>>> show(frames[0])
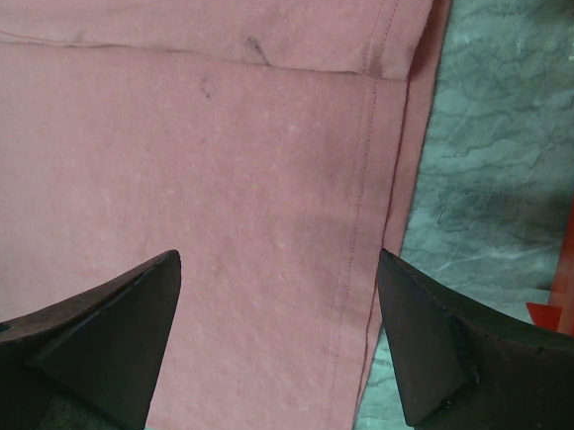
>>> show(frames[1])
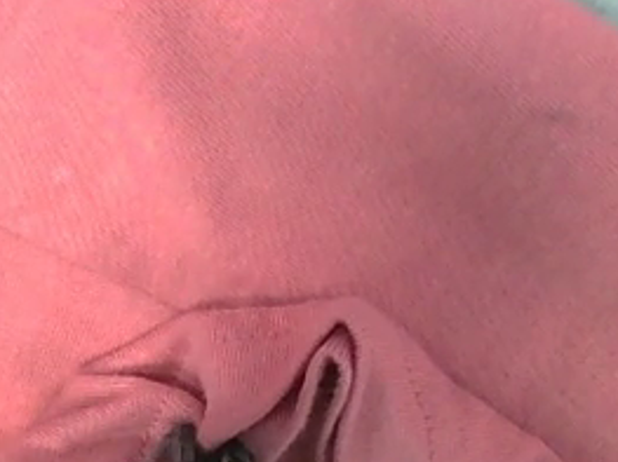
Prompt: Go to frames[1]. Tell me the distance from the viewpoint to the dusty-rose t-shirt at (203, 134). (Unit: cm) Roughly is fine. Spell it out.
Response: Fourteen centimetres.

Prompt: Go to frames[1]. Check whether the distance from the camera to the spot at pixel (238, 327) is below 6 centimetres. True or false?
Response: False.

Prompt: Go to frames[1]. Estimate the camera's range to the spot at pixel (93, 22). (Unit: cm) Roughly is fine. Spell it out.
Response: Fourteen centimetres.

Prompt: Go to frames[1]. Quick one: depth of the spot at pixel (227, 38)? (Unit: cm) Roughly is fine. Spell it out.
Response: Fourteen centimetres.

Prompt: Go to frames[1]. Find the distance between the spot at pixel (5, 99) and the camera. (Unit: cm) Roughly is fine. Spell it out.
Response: Fourteen centimetres.

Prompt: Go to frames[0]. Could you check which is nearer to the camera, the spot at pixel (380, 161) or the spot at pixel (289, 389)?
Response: The spot at pixel (380, 161).

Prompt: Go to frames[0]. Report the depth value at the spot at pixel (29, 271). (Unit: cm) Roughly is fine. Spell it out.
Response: Thirty-one centimetres.

